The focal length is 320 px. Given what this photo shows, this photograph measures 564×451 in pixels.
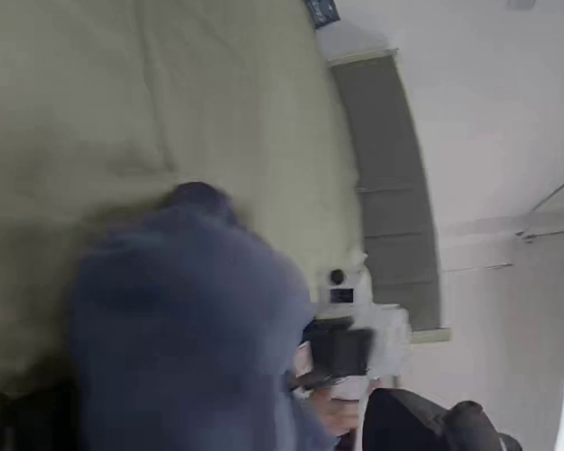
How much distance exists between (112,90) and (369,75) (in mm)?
1378

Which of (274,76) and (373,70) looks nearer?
(274,76)

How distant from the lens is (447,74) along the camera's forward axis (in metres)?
1.479

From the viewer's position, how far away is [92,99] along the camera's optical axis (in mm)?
95

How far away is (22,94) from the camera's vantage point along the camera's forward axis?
67 millimetres

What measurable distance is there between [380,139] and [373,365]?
43.57 inches

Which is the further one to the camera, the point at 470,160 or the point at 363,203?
the point at 470,160

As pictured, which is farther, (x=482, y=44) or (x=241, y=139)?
(x=482, y=44)

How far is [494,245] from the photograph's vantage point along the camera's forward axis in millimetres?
4323

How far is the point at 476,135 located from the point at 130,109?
251.2 cm

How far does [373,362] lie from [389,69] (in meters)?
1.366

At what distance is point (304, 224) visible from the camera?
0.411 meters

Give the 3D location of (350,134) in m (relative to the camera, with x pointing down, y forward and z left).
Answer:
(-0.351, 1.205, -0.271)

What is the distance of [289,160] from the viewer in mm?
368

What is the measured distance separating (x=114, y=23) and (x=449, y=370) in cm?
479.6

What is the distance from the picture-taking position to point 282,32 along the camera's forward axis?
0.460 m

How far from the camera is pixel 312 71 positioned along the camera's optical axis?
73.5 cm

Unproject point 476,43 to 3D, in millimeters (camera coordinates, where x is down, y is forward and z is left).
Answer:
(-883, 1225, -966)

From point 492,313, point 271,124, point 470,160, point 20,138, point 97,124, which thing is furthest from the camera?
point 492,313

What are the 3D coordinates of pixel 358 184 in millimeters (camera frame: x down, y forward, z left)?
(-150, 1141, -279)

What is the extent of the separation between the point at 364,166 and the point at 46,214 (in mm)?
1169

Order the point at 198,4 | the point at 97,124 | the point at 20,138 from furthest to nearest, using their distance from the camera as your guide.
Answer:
the point at 198,4 → the point at 97,124 → the point at 20,138

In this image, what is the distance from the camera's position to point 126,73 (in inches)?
4.43
